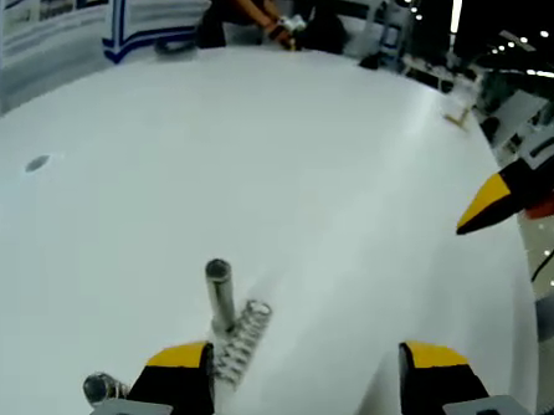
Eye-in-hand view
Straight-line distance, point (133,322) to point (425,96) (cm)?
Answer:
about 113.5 centimetres
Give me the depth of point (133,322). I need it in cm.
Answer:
about 13.1 centimetres
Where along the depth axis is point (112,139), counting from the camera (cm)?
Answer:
about 29.4 centimetres
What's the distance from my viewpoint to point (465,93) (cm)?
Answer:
about 55.8 centimetres
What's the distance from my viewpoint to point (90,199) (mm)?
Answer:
about 206 millimetres
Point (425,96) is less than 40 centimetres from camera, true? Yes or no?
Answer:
no
